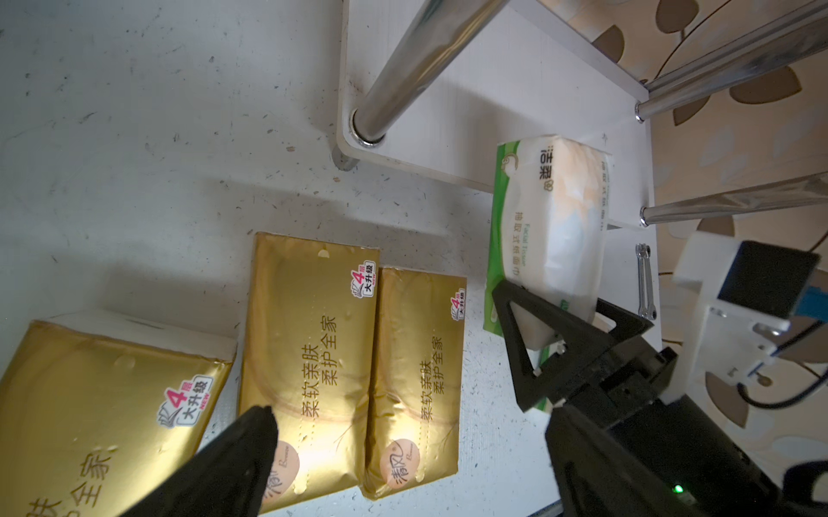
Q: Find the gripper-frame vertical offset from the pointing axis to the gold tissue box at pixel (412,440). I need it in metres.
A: Down by 0.118 m
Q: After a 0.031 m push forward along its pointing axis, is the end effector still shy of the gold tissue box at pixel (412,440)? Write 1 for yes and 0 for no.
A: 1
